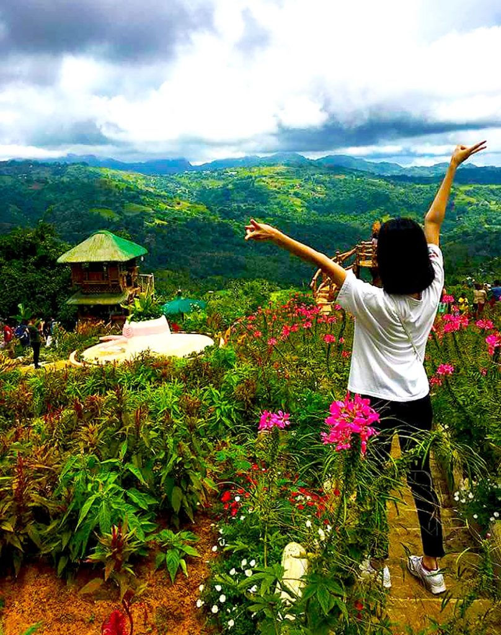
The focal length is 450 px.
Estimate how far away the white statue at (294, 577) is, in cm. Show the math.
Opposite edges: (298, 543), (287, 605)
Real size: about 29.5 cm
Apparent size = sqrt((298 - 287)^2 + (605 - 543)^2) = 63 px
Depth = focal length * real size / apparent size = 450 * 29.5 / 63 = 210.7 cm
